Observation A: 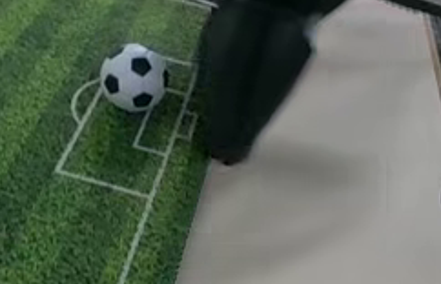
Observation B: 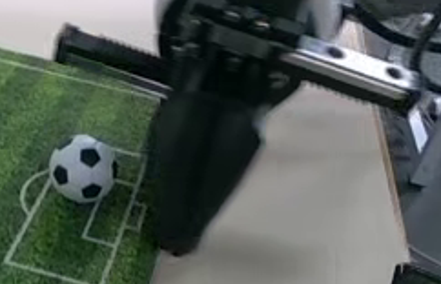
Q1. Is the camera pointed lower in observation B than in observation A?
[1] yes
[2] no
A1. 2

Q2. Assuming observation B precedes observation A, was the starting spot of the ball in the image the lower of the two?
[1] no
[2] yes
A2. 2

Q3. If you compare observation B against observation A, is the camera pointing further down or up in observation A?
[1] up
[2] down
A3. 2

